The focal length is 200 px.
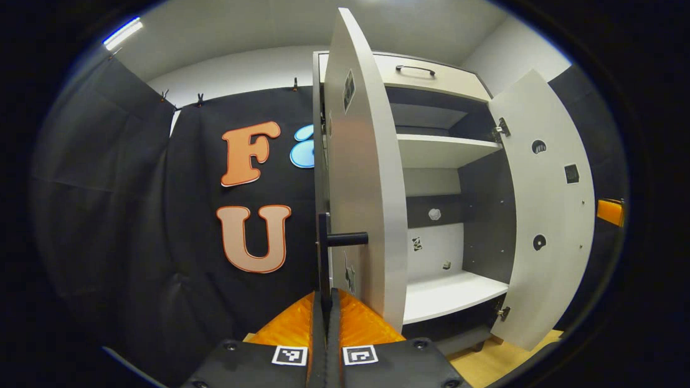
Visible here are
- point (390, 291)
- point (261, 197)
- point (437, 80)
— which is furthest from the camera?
point (261, 197)

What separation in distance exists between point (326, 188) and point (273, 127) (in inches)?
24.13

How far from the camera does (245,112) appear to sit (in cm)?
78.3

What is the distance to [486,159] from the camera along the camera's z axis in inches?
18.50

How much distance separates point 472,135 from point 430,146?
9.63 inches

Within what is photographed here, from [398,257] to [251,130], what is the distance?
87.1cm

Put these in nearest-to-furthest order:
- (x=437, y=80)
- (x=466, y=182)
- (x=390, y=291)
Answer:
(x=390, y=291) → (x=437, y=80) → (x=466, y=182)

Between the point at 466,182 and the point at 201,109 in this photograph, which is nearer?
the point at 466,182

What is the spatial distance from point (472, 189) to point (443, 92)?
0.34 m

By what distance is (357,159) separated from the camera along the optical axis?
157 millimetres

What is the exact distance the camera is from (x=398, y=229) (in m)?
0.11

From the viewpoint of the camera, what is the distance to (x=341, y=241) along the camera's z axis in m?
0.13

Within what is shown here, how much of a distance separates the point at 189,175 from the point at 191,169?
0.116 ft

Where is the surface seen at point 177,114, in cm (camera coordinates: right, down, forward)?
(-87.8, -50.1, 69.7)

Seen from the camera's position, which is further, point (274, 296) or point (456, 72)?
point (274, 296)

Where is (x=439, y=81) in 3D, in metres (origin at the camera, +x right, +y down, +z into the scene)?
(0.242, -0.312, 0.377)

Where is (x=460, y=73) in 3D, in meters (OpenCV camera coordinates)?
(0.342, -0.388, 0.391)

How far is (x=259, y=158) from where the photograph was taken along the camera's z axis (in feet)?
2.47

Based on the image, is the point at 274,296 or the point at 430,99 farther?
the point at 274,296

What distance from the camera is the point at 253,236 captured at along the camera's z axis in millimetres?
712

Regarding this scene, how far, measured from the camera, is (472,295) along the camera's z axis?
0.36 m

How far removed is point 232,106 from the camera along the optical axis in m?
0.78

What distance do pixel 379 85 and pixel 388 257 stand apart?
0.13 meters
